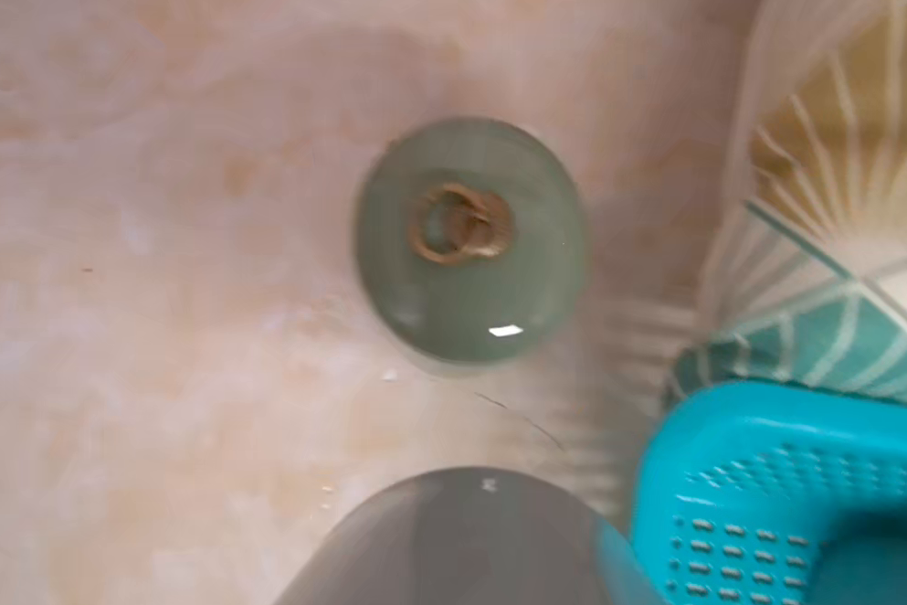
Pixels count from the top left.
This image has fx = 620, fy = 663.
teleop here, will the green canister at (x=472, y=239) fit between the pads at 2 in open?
no
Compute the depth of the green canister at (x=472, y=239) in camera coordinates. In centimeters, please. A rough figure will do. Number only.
19
